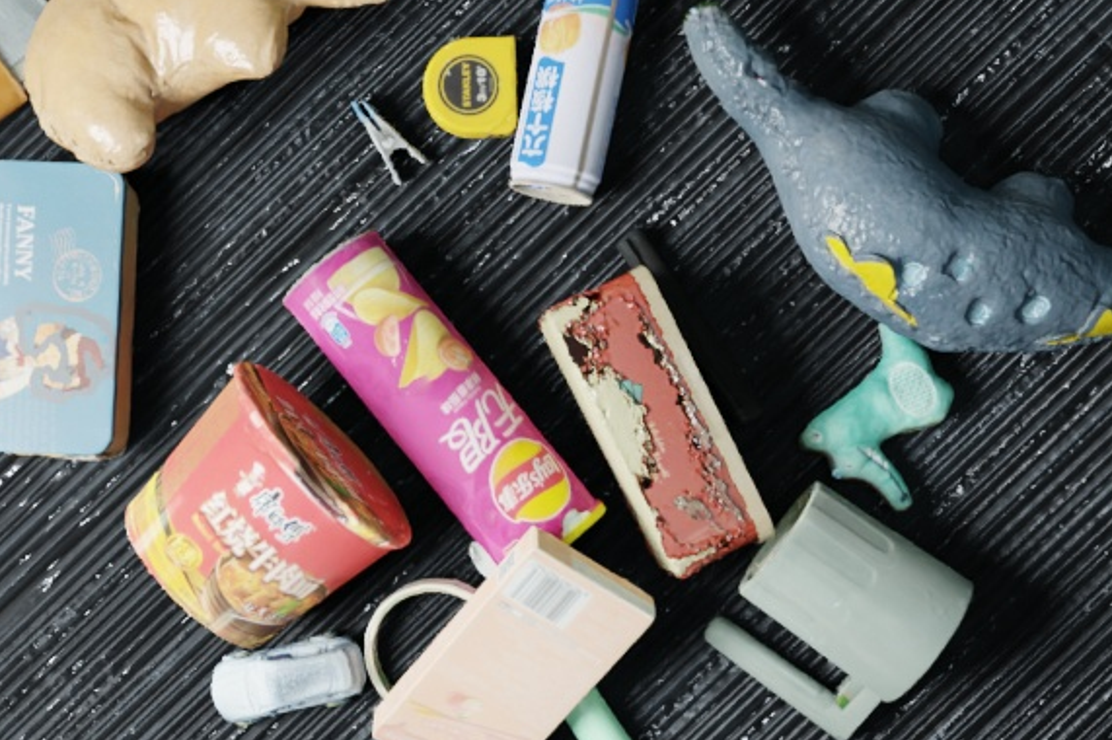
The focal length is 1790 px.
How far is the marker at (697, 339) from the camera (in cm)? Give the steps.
Opposite edges: (626, 234), (751, 421)
Physical span across the view: about 13.1 cm
Span in the image = sqrt((751 - 626)^2 + (421 - 234)^2) = 225 px
Depth = focal length * physical span / span in the image = 1790 * 13.1 / 225 = 104.2 cm
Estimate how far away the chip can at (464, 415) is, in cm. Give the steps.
Opposite edges: (332, 250), (574, 542)
Physical span across the view: about 21.7 cm
Span in the image = sqrt((574 - 332)^2 + (542 - 250)^2) = 379 px
Depth = focal length * physical span / span in the image = 1790 * 21.7 / 379 = 102.5 cm
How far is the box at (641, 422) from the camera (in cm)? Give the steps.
Opposite edges: (588, 289), (722, 558)
Physical span across the view: about 16.9 cm
Span in the image = sqrt((722 - 588)^2 + (558 - 289)^2) = 301 px
Depth = focal length * physical span / span in the image = 1790 * 16.9 / 301 = 100.5 cm
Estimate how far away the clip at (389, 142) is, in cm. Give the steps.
Opposite edges: (349, 107), (407, 178)
Physical span across the view: about 5.4 cm
Span in the image = sqrt((407 - 349)^2 + (178 - 107)^2) = 92 px
Depth = focal length * physical span / span in the image = 1790 * 5.4 / 92 = 105.1 cm
